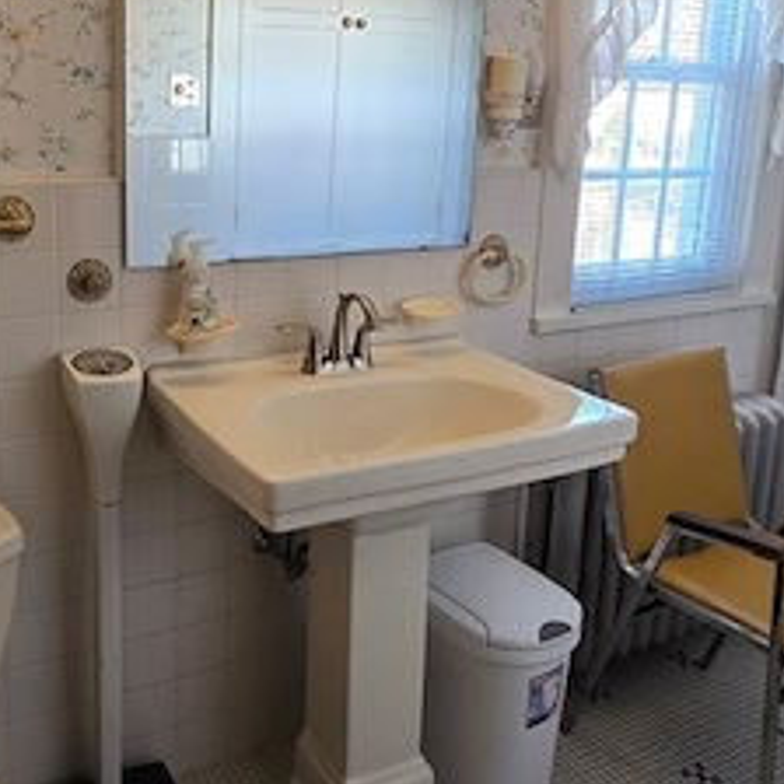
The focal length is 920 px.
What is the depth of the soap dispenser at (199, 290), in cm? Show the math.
Edge pixels: (174, 235), (204, 342)
True size ≈ 19.6 cm
Size in the image = √((204 - 174)² + (342 - 235)²) = 111 px
Depth = focal length × true size / size in the image = 920 × 19.6 / 111 = 162.5 cm
